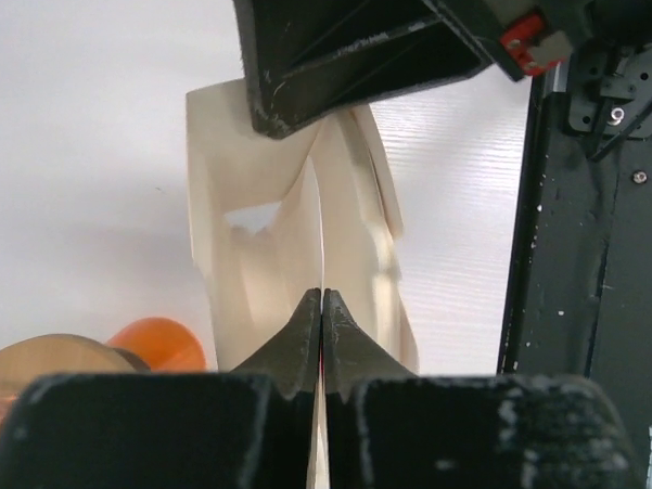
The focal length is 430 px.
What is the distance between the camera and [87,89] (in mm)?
382

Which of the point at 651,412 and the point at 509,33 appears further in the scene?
the point at 651,412

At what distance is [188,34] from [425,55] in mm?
332

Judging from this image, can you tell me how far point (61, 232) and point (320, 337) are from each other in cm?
37.4

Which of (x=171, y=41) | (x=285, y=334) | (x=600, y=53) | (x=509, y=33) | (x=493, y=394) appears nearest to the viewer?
(x=493, y=394)

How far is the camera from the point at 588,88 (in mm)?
343

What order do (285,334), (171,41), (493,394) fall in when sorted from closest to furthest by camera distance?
(493,394), (285,334), (171,41)

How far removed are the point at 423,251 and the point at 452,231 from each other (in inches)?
1.18

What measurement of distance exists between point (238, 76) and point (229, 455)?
0.38 metres

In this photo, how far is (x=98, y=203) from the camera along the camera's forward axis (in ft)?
1.25

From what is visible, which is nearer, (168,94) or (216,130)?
(216,130)

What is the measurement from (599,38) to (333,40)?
344mm

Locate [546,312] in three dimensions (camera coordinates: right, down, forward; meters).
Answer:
(0.186, 0.058, 0.353)

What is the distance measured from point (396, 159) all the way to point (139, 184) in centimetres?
22.9

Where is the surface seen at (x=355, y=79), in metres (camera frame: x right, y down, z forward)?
(0.009, -0.048, 0.123)

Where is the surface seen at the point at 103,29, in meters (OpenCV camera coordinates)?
(-0.200, -0.193, 0.380)

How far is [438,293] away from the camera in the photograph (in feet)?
1.19

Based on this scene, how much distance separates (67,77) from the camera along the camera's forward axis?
0.38 m

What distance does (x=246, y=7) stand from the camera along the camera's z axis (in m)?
0.09

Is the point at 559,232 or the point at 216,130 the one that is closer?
the point at 216,130

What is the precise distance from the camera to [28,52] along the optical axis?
38.6 centimetres

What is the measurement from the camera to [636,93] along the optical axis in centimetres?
33.9

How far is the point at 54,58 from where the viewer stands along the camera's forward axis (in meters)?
0.38
